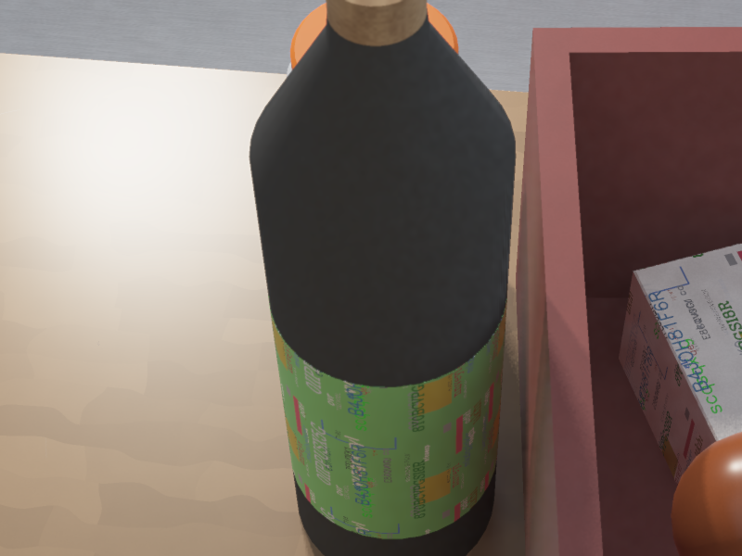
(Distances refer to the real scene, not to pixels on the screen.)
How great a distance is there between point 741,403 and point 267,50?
1529 millimetres

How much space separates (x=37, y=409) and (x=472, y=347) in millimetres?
266

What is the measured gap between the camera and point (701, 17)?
2128mm

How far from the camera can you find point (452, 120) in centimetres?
49.7

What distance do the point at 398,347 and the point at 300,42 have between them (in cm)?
19.7

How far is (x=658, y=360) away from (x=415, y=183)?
23.4cm

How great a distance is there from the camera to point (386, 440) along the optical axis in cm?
59.8

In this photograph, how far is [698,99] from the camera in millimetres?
661

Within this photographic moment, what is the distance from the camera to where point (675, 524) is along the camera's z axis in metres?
0.592

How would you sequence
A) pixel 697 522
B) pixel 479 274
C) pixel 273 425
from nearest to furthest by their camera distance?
pixel 479 274
pixel 697 522
pixel 273 425

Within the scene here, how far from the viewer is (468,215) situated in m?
0.509

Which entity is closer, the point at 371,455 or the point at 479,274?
the point at 479,274

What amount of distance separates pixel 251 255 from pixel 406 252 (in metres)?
0.302

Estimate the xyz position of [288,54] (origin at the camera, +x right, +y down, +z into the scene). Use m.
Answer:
(-0.107, -0.293, 2.111)

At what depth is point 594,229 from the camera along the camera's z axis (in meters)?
0.732

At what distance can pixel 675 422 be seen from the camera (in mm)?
692

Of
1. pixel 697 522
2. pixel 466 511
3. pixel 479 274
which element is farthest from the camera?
pixel 466 511

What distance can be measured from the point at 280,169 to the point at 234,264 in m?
0.290

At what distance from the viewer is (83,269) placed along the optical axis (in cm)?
79.8

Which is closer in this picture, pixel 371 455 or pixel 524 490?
pixel 371 455

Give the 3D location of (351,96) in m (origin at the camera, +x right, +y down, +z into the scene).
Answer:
(-0.006, -0.054, 0.485)

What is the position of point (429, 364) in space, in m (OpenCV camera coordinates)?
(0.020, 0.030, 0.561)

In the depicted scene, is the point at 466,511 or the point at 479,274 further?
the point at 466,511
